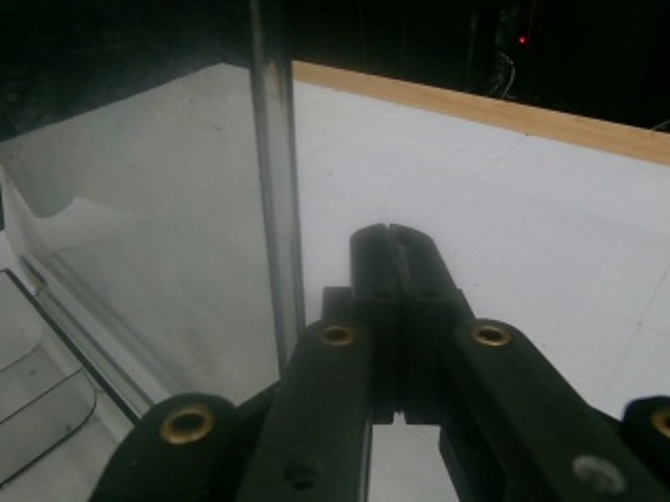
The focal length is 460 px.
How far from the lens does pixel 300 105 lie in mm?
435

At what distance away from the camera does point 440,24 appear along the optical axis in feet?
4.01

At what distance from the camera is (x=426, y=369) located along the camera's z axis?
0.08 metres

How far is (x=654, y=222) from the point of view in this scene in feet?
0.80

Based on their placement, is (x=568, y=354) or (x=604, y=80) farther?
(x=604, y=80)

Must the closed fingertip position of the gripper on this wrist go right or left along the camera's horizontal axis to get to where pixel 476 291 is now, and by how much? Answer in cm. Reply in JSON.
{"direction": "right", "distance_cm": 5.6}

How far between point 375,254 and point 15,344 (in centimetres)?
21.1

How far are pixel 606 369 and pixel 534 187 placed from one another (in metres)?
0.14

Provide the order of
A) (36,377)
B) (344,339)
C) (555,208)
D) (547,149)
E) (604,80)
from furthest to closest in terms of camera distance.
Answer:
(604,80), (547,149), (555,208), (36,377), (344,339)

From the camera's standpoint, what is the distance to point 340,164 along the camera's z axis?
33.5cm

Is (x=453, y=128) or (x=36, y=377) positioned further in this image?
(x=453, y=128)

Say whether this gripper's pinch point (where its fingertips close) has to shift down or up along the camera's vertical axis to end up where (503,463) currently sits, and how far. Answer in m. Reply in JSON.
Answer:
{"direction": "down", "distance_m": 0.018}

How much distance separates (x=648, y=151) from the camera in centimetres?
32.9

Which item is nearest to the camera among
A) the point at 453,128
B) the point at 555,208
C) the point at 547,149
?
the point at 555,208

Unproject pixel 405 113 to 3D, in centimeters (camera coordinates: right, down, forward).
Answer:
(6.2, -11.9, 39.3)

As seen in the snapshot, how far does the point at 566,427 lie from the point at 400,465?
118 millimetres

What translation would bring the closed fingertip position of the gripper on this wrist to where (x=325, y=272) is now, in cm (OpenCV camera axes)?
(-1.7, 0.5, 12.8)

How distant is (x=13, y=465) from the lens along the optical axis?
0.17m

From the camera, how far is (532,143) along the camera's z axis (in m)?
0.33

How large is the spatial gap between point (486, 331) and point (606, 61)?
5.201 ft

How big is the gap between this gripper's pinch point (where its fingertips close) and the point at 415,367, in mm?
37

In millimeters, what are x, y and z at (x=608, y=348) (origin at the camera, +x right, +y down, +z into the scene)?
(114, 41, 185)

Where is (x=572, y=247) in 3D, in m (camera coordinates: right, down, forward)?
(0.126, -0.002, 0.236)

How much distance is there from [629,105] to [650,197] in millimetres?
1287

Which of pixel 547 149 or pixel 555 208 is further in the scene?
pixel 547 149

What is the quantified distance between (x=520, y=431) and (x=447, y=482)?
4.54 inches

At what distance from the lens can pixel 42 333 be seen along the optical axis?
227 millimetres
